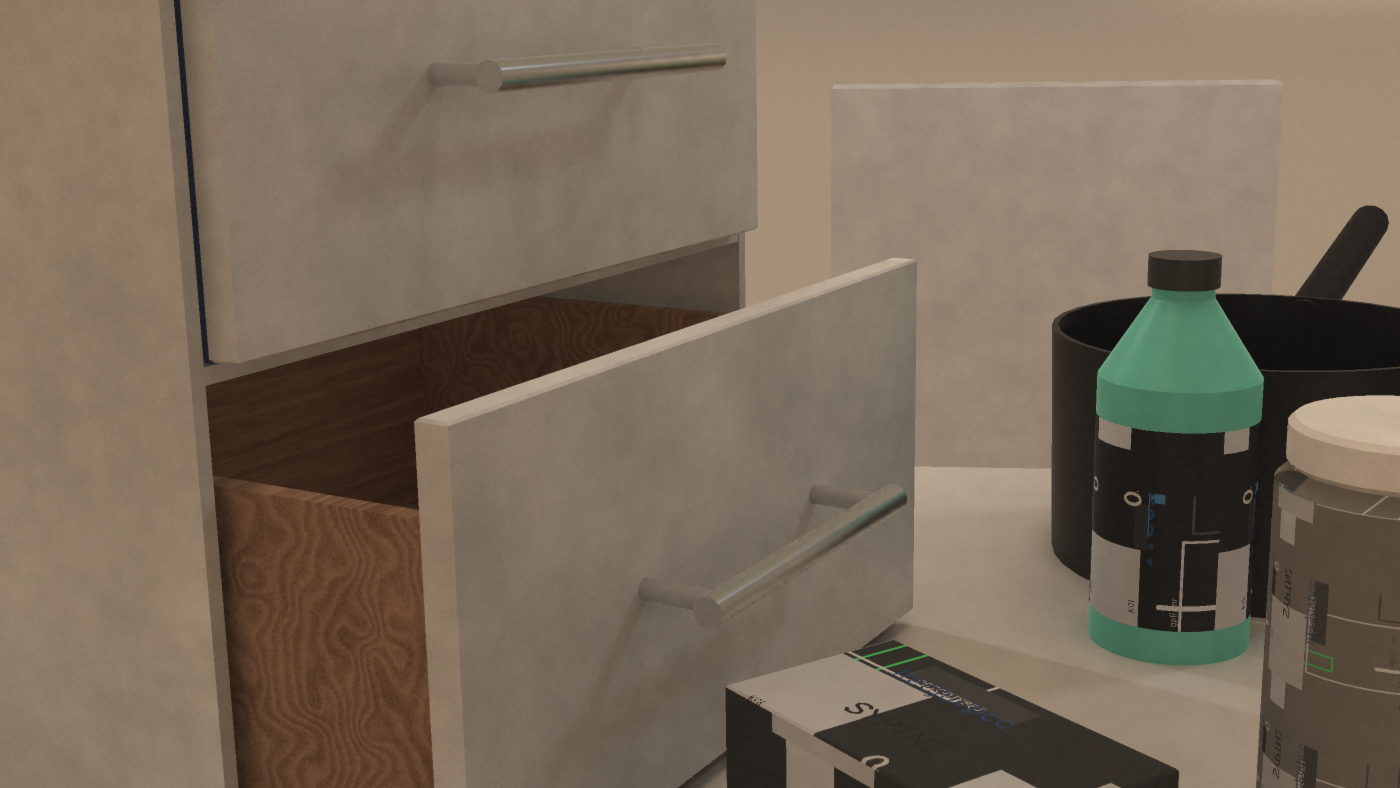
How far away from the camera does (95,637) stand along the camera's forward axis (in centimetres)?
57.2

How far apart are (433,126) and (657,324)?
0.249 meters

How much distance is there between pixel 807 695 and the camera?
0.556 m

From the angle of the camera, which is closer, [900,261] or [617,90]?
[617,90]

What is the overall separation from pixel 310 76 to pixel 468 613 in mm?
172

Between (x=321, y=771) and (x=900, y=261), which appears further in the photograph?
(x=900, y=261)

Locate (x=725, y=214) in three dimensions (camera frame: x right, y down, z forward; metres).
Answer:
(0.011, -0.078, 0.772)

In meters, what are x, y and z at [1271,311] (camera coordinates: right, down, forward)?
(0.309, -0.045, 0.956)

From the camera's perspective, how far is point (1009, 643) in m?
0.775

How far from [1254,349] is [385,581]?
601 mm

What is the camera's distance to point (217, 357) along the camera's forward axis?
53.0cm

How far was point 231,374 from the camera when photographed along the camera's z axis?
540mm

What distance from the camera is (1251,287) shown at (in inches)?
81.60

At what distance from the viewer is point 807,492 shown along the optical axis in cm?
69.2

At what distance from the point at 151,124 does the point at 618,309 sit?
0.346 m

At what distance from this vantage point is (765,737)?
21.68 inches

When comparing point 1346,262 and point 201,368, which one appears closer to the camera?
point 201,368
